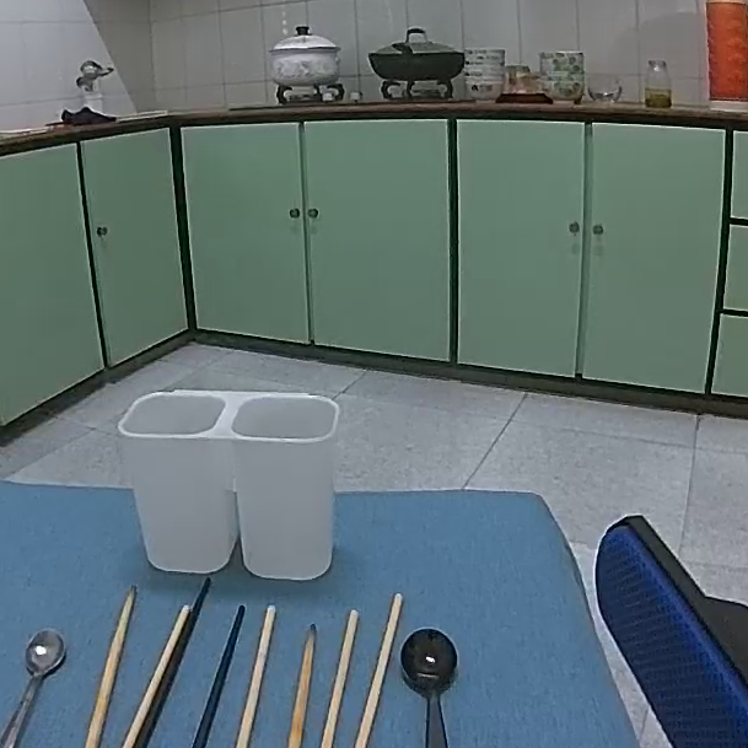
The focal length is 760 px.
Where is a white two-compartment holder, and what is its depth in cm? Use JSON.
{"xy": [220, 468], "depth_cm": 51.3}
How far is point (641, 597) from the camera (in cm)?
9.5
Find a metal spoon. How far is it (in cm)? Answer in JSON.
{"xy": [43, 651], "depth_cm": 44.7}
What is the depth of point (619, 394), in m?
1.915
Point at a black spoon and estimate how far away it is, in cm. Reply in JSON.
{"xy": [425, 656], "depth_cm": 43.0}
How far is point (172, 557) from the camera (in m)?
0.543
